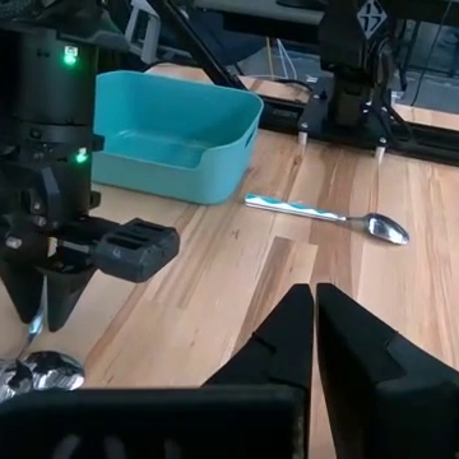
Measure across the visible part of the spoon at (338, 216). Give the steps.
Actual span ≈ 17.5 cm
Edges: (250, 193), (407, 234)
Apparent span = sqrt((407 - 250)^2 + (234 - 193)^2) = 162 px
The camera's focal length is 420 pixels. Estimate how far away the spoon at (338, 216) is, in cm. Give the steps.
Depth = focal length * actual span / apparent span = 420 * 17.5 / 162 = 45.4 cm
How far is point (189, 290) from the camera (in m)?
0.356
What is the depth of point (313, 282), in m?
0.376
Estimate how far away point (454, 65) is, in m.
3.369
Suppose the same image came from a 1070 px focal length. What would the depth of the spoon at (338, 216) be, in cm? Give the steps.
Depth = focal length * actual span / apparent span = 1070 * 17.5 / 162 = 115.6 cm
